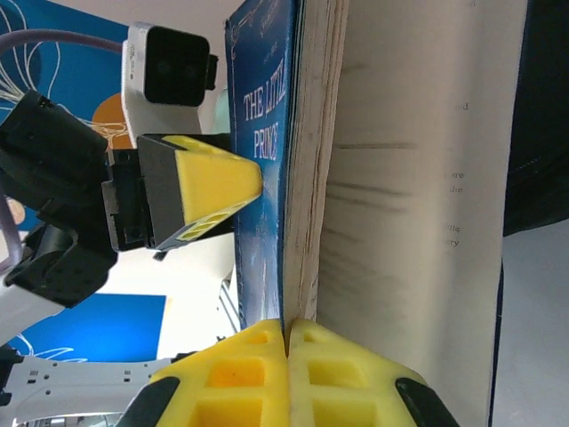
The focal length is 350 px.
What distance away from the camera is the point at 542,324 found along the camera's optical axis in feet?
0.697

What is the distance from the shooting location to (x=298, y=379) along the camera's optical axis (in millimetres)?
63

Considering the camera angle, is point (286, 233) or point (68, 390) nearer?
point (286, 233)

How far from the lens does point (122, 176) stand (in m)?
0.199

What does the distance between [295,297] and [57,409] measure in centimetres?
47.2

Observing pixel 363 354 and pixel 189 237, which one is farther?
pixel 189 237

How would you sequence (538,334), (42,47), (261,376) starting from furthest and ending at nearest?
1. (42,47)
2. (538,334)
3. (261,376)

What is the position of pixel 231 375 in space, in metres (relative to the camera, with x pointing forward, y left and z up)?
(0.073, 0.011, -0.034)

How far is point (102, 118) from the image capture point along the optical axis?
2.145 ft

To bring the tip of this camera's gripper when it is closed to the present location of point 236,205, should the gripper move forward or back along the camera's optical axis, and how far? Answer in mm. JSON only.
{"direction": "forward", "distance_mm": 68}

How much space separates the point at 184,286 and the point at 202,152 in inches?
28.01

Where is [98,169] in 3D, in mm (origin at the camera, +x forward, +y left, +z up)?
(255, 135, 31)

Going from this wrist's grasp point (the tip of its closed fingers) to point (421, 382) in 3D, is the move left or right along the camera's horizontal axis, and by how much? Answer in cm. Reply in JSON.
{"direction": "right", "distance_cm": 2.4}

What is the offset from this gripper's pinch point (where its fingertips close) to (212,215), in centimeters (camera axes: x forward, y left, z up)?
(7.1, 3.4, 3.2)

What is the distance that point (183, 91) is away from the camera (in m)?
0.220

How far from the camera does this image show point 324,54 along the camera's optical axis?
8.0 cm

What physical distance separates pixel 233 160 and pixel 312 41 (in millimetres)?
89

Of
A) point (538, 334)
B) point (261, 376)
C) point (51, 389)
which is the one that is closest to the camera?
point (261, 376)

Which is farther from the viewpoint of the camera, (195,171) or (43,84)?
(43,84)

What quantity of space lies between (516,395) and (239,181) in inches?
8.77

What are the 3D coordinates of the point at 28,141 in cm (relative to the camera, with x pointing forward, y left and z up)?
(22.3, 16.3, 4.5)

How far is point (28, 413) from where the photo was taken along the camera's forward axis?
15.63 inches

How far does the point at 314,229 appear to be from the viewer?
0.300ft

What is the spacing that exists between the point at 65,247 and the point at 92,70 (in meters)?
0.485

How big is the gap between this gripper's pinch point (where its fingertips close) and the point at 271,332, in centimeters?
1.3

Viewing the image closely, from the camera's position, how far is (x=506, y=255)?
0.238 m

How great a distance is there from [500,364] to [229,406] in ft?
0.796
